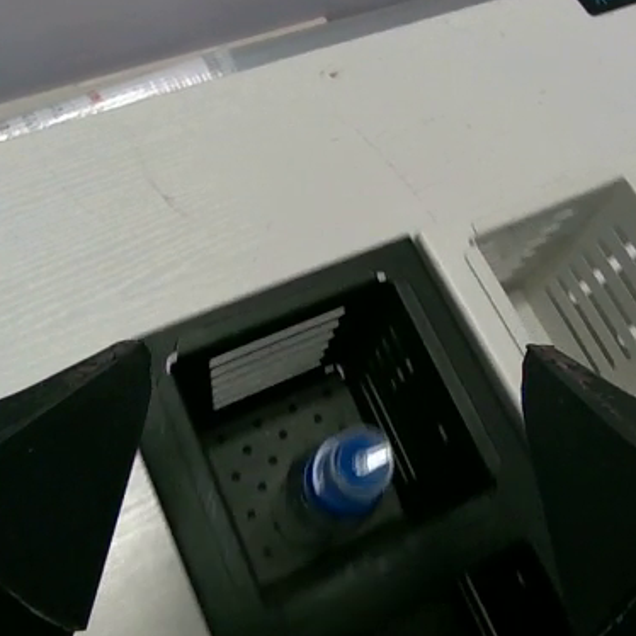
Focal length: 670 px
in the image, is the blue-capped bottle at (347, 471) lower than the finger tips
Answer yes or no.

Yes.

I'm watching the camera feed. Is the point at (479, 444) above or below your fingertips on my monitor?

The point at (479, 444) appears below the fingertips in the picture.

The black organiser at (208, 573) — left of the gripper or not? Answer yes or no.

Yes.

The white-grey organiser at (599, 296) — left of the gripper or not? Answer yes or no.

No.

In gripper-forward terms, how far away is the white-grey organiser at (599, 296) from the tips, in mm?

Approximately 103 mm.

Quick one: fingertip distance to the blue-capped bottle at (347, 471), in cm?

That's about 4.0 cm.

